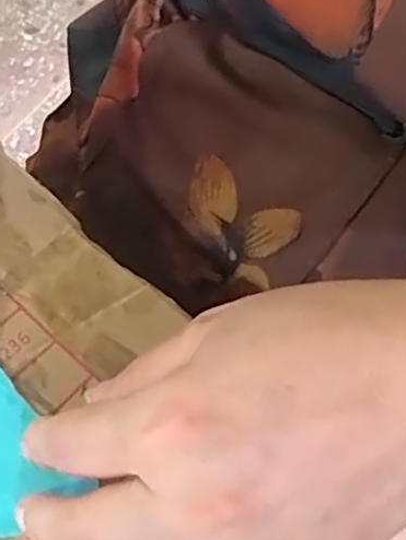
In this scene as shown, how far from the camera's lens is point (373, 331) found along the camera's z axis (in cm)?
17.9

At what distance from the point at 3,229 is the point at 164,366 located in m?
0.127

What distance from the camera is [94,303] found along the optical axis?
0.284m

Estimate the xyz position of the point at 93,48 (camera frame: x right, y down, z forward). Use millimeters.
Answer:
(-74, -150, 426)

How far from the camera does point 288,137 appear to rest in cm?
31.2

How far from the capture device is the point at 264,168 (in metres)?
0.320

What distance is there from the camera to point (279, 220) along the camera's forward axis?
0.321 m

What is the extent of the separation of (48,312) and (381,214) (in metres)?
0.156

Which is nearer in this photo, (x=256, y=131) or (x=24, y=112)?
(x=256, y=131)

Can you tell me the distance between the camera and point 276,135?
31.4 cm

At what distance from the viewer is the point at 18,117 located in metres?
1.206

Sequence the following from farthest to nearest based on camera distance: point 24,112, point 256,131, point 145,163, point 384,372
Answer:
point 24,112 > point 145,163 > point 256,131 > point 384,372

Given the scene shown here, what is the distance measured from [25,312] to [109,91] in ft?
0.580

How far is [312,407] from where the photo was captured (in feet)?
0.574

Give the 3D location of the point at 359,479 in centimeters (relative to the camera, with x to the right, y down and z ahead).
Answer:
(4.0, 5.4, 17.8)

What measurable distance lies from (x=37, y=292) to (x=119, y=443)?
0.115 metres

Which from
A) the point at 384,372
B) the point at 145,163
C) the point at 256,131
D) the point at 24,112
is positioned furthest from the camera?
the point at 24,112

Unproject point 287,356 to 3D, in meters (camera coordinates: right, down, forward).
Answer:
(0.022, 0.023, 0.179)

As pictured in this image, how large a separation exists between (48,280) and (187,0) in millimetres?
178

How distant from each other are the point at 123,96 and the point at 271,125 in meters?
0.119

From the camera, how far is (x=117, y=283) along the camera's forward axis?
29.1 centimetres

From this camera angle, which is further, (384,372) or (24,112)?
(24,112)

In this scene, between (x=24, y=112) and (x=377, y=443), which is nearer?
(x=377, y=443)
